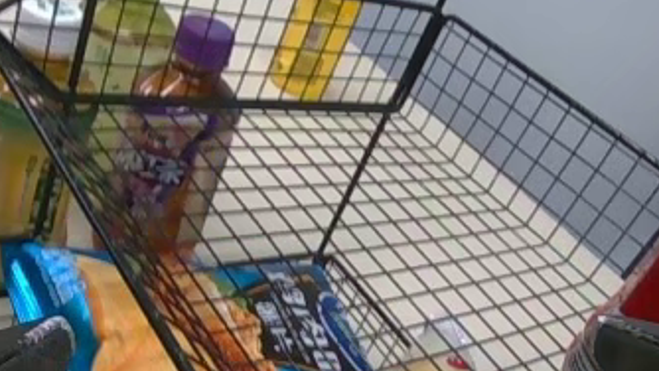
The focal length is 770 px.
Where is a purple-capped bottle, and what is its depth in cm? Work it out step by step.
Position in the image: (170, 158)
Opposite edges: (127, 116), (227, 146)
Apparent size = sqrt((227 - 127)**2 + (146 - 116)**2) = 104 px
Physical size ~ 5.1 cm
Distance from the camera = focal length * physical size / apparent size = 770 * 5.1 / 104 = 37.8 cm
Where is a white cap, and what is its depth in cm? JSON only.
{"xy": [48, 24], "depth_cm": 32.3}
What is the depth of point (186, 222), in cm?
40.3
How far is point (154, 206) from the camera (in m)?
0.389
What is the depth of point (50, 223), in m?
0.366
